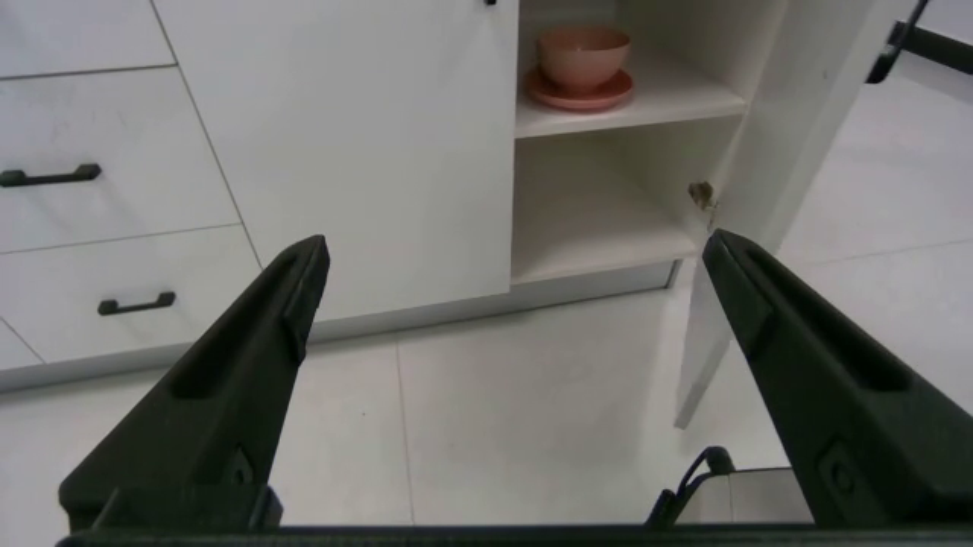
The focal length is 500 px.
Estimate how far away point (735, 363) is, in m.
0.890
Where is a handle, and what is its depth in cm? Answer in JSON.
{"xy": [55, 180], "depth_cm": 59.0}
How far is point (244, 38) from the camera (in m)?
0.542
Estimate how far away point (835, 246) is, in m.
1.152
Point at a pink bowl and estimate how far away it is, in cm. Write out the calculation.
Position in the image: (583, 52)
Endpoints: (538, 60), (624, 60)
Size in pixels = 624 − 538 = 86 px
Actual size ≈ 12.5 cm
Depth = focal length × actual size ÷ size in pixels = 500 × 12.5 ÷ 86 = 72.7 cm
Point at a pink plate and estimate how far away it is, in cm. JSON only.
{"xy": [613, 91], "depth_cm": 74.7}
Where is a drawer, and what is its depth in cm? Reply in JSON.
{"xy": [113, 120], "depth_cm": 57.7}
